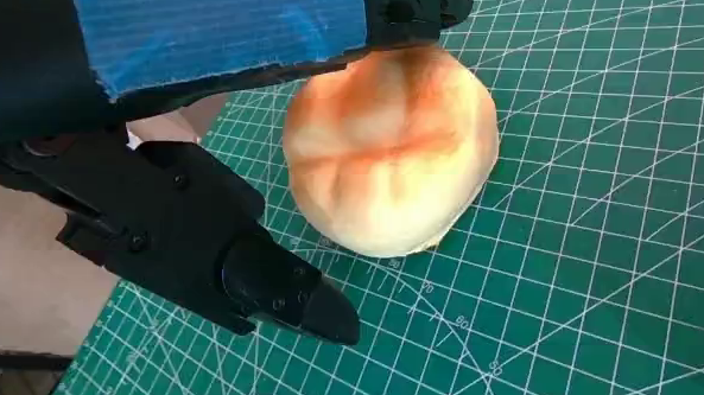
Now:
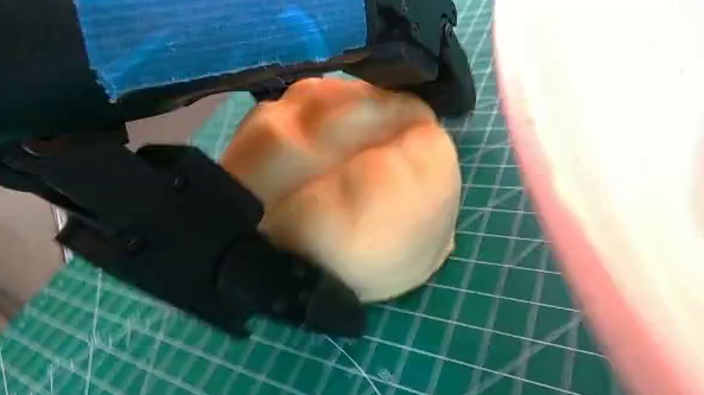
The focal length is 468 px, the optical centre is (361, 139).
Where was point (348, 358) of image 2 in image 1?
[426, 304]
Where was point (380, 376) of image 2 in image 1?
[456, 321]
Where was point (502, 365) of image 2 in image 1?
[563, 318]
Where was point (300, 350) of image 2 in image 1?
[384, 294]
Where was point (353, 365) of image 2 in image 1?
[431, 310]
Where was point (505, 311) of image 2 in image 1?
[565, 268]
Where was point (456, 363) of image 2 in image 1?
[522, 313]
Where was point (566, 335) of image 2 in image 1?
[621, 293]
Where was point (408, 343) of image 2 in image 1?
[479, 292]
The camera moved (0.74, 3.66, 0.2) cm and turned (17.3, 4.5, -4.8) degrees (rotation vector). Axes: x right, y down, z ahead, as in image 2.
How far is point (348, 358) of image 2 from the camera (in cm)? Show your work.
Same point in image 1: (426, 304)
Lens distortion: small
Without the rotation = (426, 304) rotated by (-17.3, -4.5, 4.8) degrees = (374, 490)
Disparity in y = 490 - 358 = 132 px
Pixels from centre = 490 - 139 = 351 px
Depth = (focal length · move down - pixels from centre · move ahead) / disparity = (468 · 3.66 - 351 · 0.2) / 132 = (1712.88 - 70.2) / 132 = 1642.68 / 132 = 12.4 cm
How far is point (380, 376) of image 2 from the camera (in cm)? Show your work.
Same point in image 1: (456, 321)
Lens distortion: small
Without the rotation = (456, 321) rotated by (-17.3, -4.5, 4.8) degrees = (408, 516)
Disparity in y = 516 - 376 = 140 px
Pixels from centre = 516 - 139 = 377 px
Depth = (focal length · move down - pixels from centre · move ahead) / disparity = (468 · 3.66 - 377 · 0.2) / 140 = (1712.88 - 75.4) / 140 = 1637.48 / 140 = 11.7 cm
